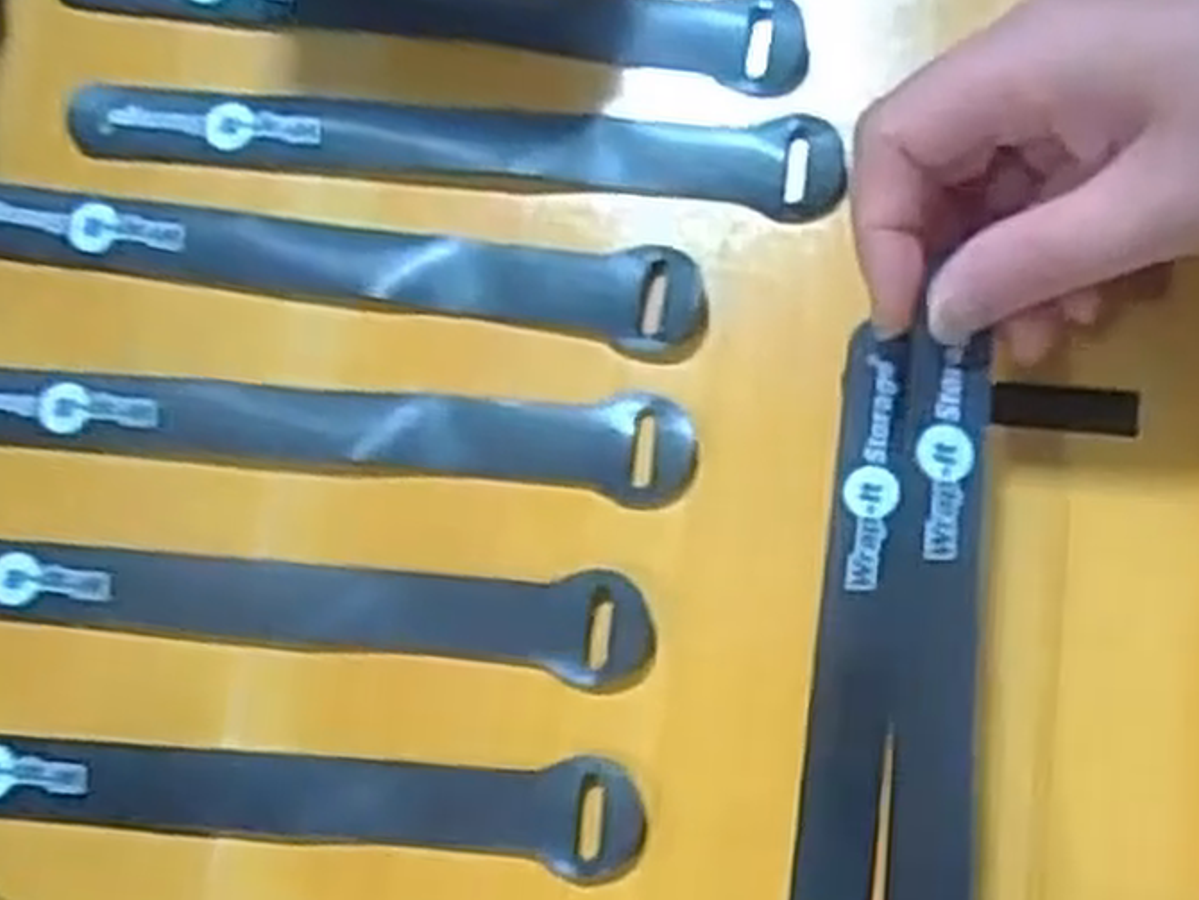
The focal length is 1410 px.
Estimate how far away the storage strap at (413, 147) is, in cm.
36.3
